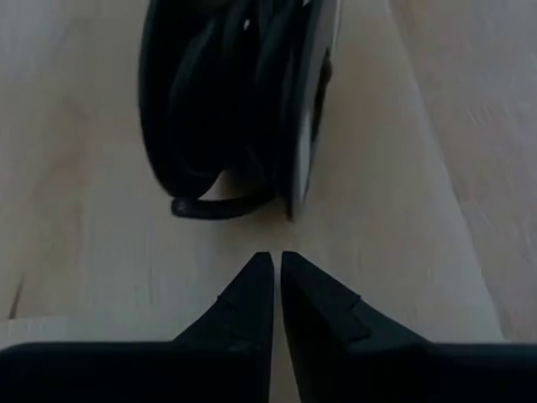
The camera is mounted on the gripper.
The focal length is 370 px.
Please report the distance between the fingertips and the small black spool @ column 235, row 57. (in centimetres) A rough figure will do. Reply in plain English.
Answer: Straight-line range from the fingertips to the small black spool @ column 235, row 57: 6 centimeters.
